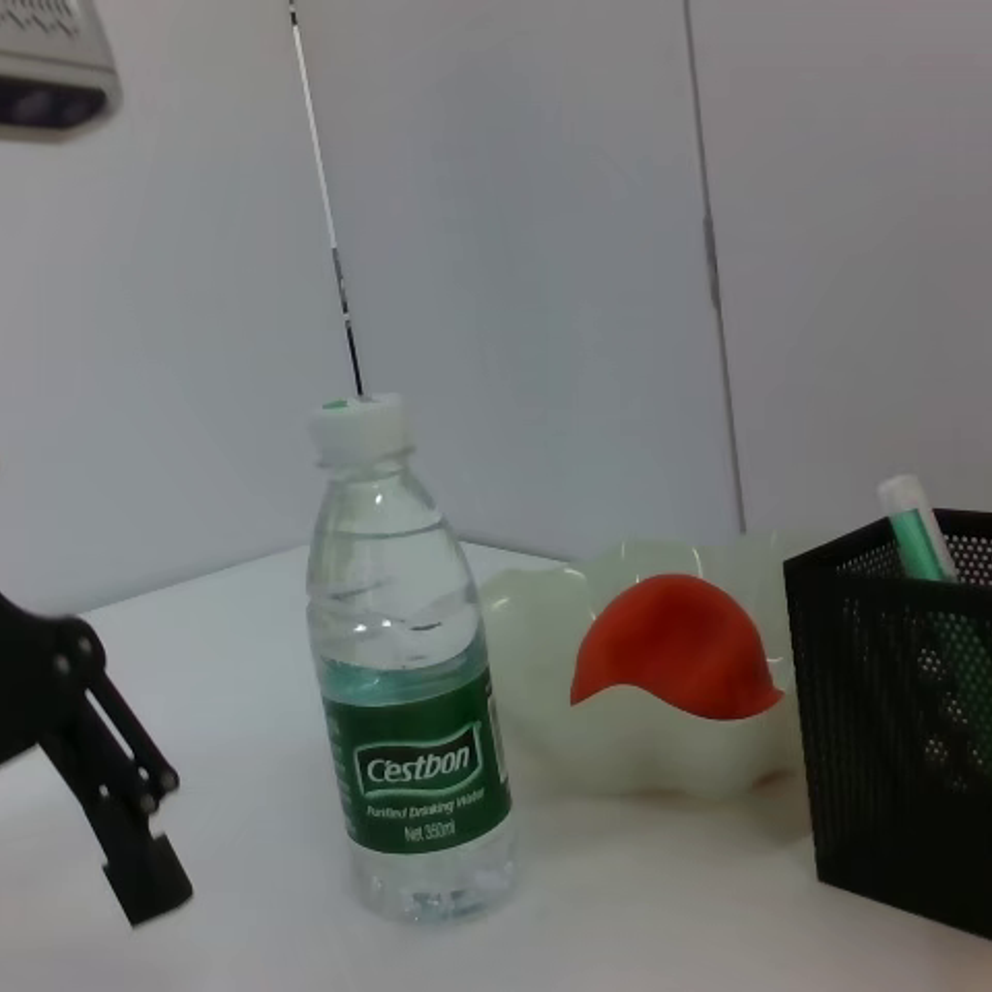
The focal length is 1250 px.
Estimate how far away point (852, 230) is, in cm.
59.3
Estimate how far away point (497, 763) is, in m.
0.43
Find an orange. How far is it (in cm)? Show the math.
Location: (670, 647)
Edge pixels: (587, 634), (766, 654)
Size in pixels = √((766 - 587)² + (654 - 634)²) = 180 px
Physical size ≈ 7.1 cm
Distance = focal length · physical size / size in pixels = 1250 · 7.1 / 180 = 49.3 cm
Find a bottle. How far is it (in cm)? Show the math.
Location: (406, 701)
Edge pixels: (354, 399), (448, 919)
Size in pixels = √((448 - 354)² + (919 - 399)²) = 528 px
Physical size ≈ 17.7 cm
Distance = focal length · physical size / size in pixels = 1250 · 17.7 / 528 = 41.9 cm
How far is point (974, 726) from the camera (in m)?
0.35
